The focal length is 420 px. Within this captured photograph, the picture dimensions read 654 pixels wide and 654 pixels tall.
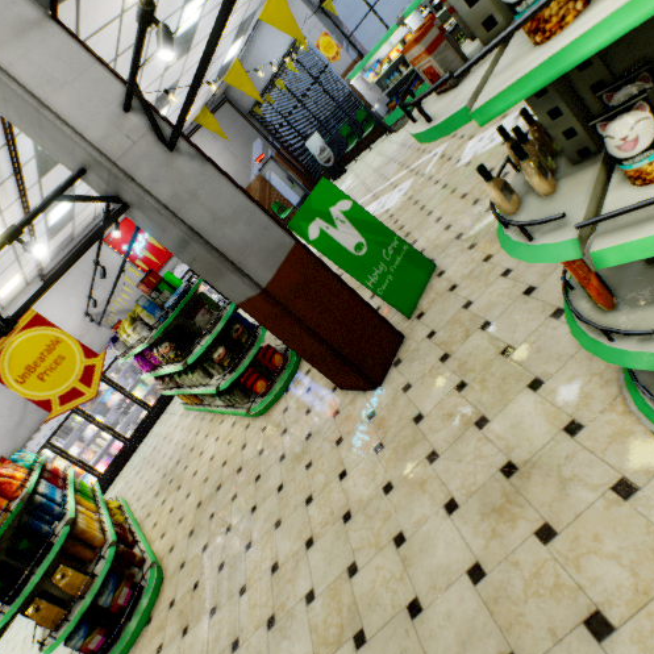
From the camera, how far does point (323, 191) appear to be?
4717 millimetres

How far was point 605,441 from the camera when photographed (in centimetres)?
236

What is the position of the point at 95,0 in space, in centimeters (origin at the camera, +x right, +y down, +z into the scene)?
(-285, -401, 493)

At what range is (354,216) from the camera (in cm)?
481

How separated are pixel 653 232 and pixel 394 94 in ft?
41.9

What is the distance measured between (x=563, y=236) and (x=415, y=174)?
7.30m

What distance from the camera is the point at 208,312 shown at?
581cm

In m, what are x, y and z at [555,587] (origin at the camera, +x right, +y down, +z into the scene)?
(1.07, 1.23, 2.09)

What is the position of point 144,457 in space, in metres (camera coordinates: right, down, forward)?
(-4.52, 3.18, 10.10)

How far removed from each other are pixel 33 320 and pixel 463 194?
5276 mm

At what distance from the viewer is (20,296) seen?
36.3 ft

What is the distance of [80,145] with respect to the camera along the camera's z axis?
3.17 meters

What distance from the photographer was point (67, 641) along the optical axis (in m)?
4.50

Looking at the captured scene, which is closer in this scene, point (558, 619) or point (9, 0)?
point (558, 619)

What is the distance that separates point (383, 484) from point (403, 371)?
118 centimetres

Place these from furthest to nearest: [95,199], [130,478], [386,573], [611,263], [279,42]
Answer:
[279,42] → [130,478] → [95,199] → [386,573] → [611,263]

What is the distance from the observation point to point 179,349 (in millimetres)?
5949

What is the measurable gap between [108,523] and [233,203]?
16.4ft

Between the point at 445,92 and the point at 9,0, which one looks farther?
the point at 9,0

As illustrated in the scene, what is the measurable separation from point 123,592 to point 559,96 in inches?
239

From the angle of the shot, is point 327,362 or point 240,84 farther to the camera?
point 327,362

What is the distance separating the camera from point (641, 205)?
1.18 m

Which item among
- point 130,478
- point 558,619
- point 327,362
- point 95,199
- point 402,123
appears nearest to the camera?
point 558,619
